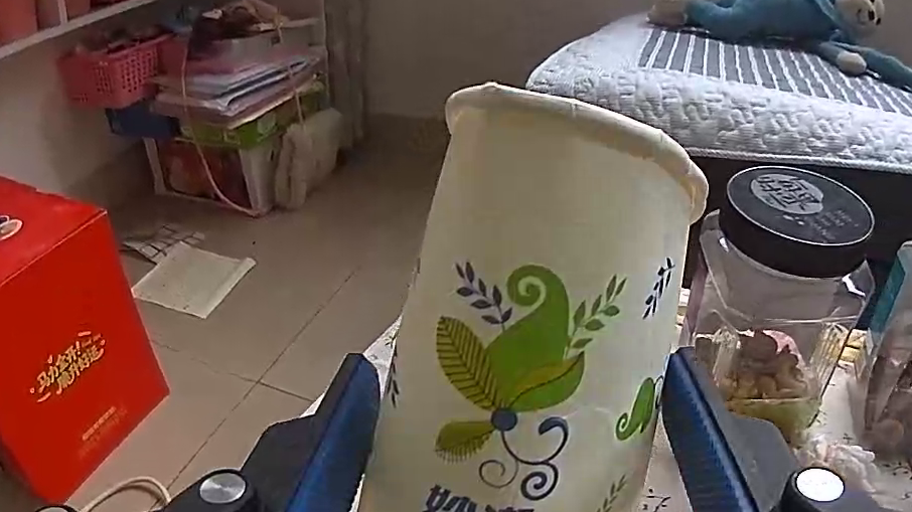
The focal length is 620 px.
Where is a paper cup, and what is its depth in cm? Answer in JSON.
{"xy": [536, 331], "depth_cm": 8.4}
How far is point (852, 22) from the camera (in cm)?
81.5
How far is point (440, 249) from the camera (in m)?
0.092
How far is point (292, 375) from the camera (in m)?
0.787
